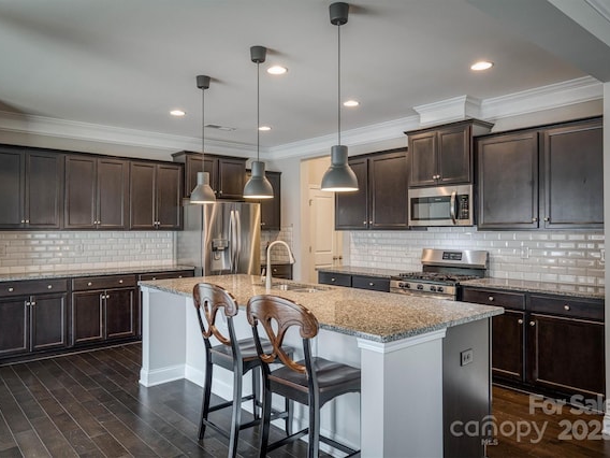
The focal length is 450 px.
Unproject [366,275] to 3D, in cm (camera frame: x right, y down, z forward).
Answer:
(69, 53, 514)

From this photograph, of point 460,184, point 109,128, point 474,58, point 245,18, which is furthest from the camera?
point 109,128

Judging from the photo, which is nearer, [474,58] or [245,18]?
[245,18]

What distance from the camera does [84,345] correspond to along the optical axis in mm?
5047

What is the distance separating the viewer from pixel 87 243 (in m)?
5.66

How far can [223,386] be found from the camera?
3.66 metres

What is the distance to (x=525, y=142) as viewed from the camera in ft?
13.5

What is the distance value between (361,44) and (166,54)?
1.40m

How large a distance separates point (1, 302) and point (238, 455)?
3.27m

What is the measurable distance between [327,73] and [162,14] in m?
1.46

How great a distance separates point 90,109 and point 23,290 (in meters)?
2.02

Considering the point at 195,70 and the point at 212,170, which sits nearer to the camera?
the point at 195,70

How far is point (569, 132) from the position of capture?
3.84 m

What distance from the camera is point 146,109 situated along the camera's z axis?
4.81 metres

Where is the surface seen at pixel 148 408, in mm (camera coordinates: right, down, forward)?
(-1193, 1364, 3444)

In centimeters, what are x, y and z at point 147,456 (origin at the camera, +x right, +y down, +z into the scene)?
(-95, 137, 271)

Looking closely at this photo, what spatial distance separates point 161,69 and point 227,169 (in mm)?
2844

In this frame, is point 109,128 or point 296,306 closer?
point 296,306

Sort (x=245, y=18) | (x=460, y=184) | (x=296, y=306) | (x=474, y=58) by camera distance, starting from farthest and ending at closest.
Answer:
(x=460, y=184)
(x=474, y=58)
(x=245, y=18)
(x=296, y=306)

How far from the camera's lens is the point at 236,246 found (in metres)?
5.98

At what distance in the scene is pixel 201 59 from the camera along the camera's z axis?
11.1ft

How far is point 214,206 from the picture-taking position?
5.79 meters

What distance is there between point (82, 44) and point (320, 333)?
254cm
